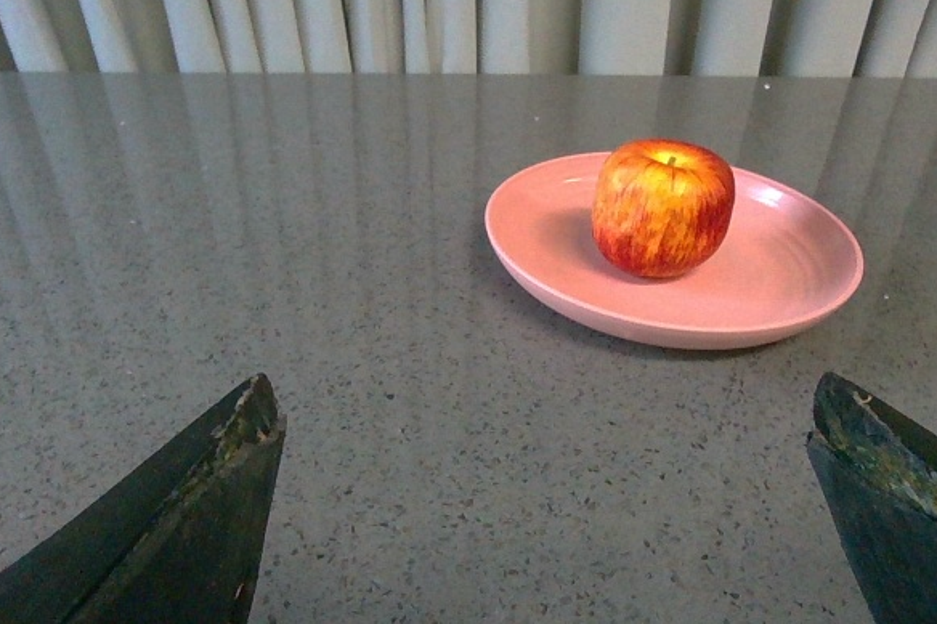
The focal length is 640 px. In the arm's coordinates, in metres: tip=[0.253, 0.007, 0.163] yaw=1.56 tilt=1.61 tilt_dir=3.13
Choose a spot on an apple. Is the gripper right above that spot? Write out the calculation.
Apple: at (663, 191)
Going straight down, the gripper lands: below the image
Offset right in the image ≈ 0.081 m
Offset up in the image ≈ 0.198 m
Image right, in the arm's axes = (cos(yaw), sin(yaw)) = (cos(1.56), sin(1.56)) = (0.011, 1.000)
Image up, in the arm's axes = (-sin(yaw), cos(yaw)) = (-1.000, 0.011)
Move = offset right × image right + offset up × image up = 0.081 × (0.011, 1.000) + 0.198 × (-1.000, 0.011) = (-0.197, 0.083) m
Goal = tip + move = (0.253, 0.007) + (-0.197, 0.083) = (0.056, 0.090) m
Length of the move = √((-0.197)² + 0.083²) = 0.214 m
Lined up (within 0.02 m)? 0.214 ≥ 0.02, so no
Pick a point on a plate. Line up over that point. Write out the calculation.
Plate: at (785, 270)
Going straight down, the gripper lands: below the image
Offset right in the image ≈ 0.163 m
Offset up in the image ≈ 0.220 m
Image right, in the arm's axes = (cos(yaw), sin(yaw)) = (cos(1.56), sin(1.56)) = (0.011, 1.000)
Image up, in the arm's axes = (-sin(yaw), cos(yaw)) = (-1.000, 0.011)
Move = offset right × image right + offset up × image up = 0.163 × (0.011, 1.000) + 0.220 × (-1.000, 0.011) = (-0.218, 0.165) m
Goal = tip + move = (0.253, 0.007) + (-0.218, 0.165) = (0.035, 0.172) m
Length of the move = √((-0.218)² + 0.165²) = 0.273 m
Lined up before the move (within 0.02 m)? 0.273 ≥ 0.02, so no
